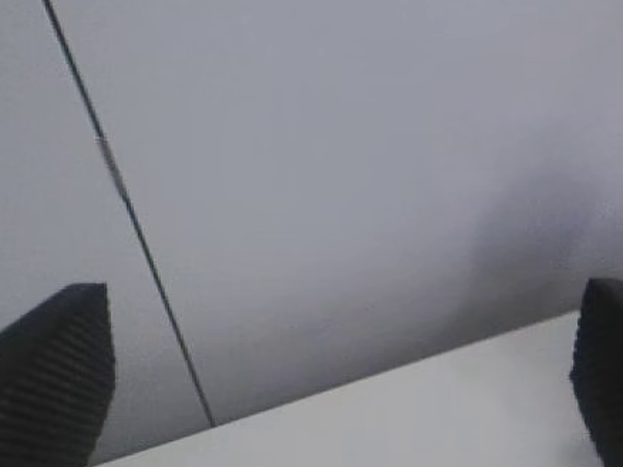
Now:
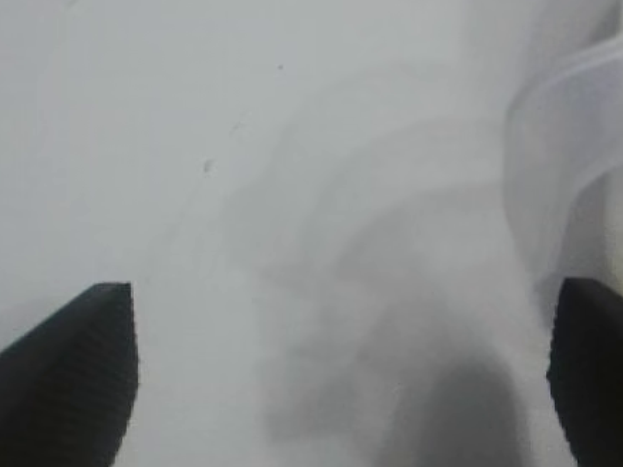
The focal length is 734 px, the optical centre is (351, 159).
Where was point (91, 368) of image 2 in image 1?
on the gripper
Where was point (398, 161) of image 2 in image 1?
out of view
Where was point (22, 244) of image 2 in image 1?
out of view
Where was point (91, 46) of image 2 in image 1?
out of view
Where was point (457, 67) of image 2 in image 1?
out of view
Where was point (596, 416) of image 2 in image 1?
on the gripper
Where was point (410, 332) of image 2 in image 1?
out of view
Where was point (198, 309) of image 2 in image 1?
out of view
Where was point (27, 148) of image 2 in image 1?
out of view
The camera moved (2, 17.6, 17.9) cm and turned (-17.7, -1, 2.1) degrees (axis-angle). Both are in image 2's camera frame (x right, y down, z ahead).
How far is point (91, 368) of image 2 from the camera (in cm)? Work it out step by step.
Match in image 1: it moves with the camera, so can't triangulate
Estimated depth ≈ 10.3 cm
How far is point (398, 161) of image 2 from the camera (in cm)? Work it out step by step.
Match in image 1: out of view, so can't triangulate
Estimated depth ≈ 19.9 cm
